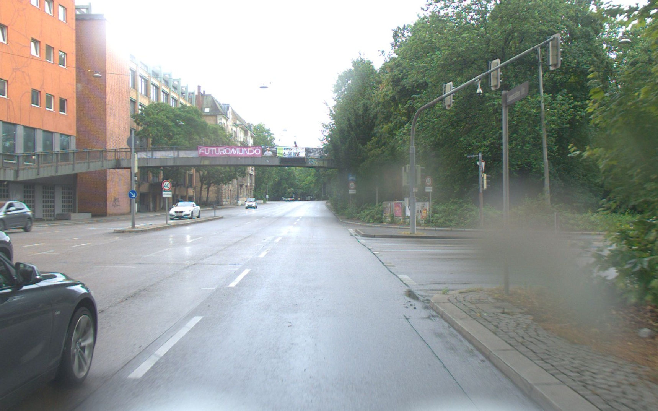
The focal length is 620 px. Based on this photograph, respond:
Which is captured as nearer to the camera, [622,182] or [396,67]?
[622,182]

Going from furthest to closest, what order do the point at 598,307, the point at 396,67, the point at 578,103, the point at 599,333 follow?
the point at 396,67, the point at 578,103, the point at 598,307, the point at 599,333

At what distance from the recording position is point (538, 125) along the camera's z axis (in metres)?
44.8

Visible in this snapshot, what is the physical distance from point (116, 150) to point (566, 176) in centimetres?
3947

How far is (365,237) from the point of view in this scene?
1038 inches

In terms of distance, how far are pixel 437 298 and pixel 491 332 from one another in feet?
7.89

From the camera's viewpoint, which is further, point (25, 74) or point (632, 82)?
point (25, 74)

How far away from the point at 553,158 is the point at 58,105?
136 ft

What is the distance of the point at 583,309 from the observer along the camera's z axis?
7990 mm

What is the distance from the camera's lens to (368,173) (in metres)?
47.0

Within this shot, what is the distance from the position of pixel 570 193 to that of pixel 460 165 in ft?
29.1

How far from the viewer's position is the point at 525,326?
7072mm

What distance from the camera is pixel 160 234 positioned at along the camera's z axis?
26853 mm

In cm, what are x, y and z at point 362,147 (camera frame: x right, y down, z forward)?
(261, -429, 4823)

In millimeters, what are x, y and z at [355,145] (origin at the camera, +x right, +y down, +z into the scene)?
(2030, -4418, 47934)

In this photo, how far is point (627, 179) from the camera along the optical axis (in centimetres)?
894

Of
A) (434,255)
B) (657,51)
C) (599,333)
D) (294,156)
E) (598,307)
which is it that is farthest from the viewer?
(294,156)

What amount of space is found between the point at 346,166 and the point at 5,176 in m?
24.4

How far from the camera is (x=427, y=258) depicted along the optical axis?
17326 millimetres

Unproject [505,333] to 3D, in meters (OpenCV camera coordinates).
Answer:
(1.95, 1.34, 6.79)

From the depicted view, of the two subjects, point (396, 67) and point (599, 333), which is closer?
point (599, 333)

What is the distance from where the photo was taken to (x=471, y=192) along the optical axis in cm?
4183

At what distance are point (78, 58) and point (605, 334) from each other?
64.5 meters
